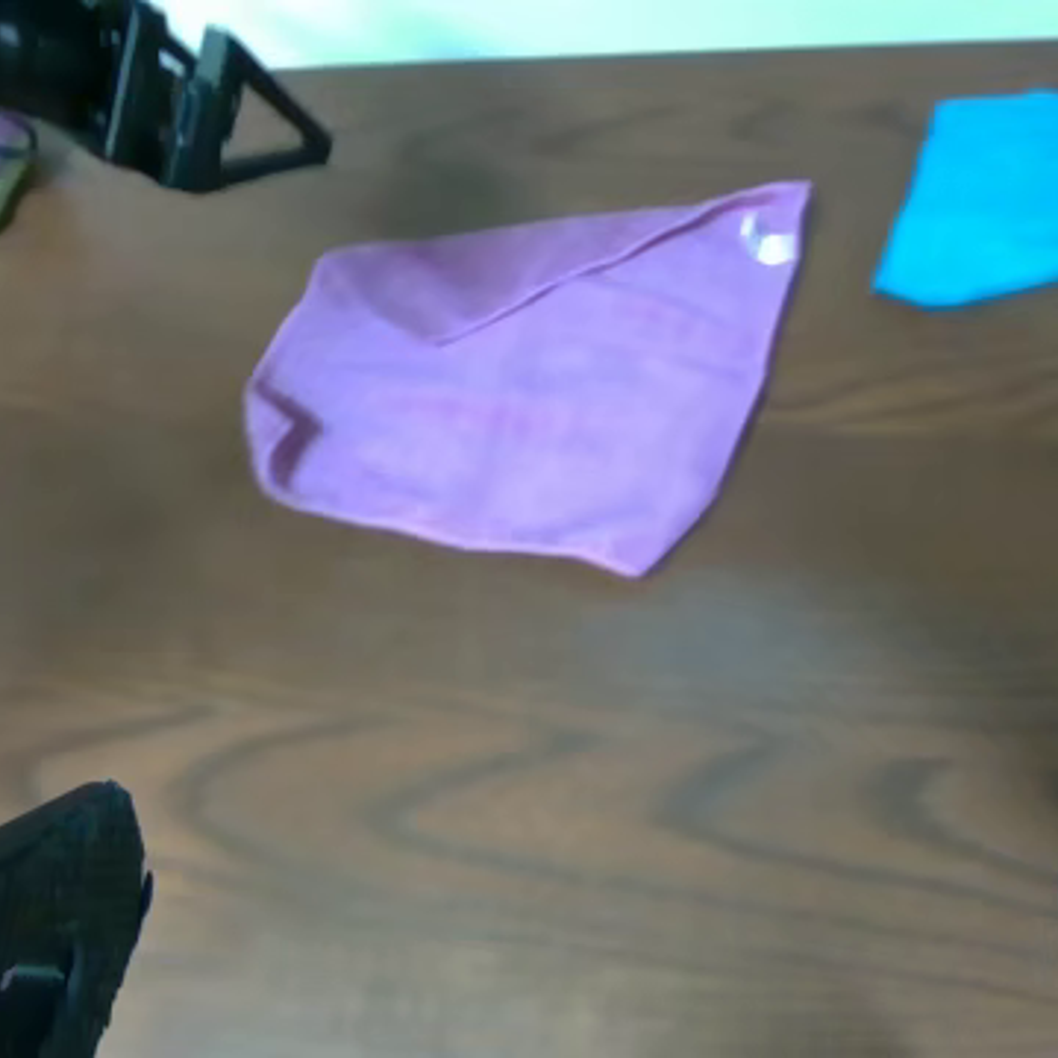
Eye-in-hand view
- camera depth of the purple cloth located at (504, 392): 0.554 m.
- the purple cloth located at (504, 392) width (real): 0.298 m.
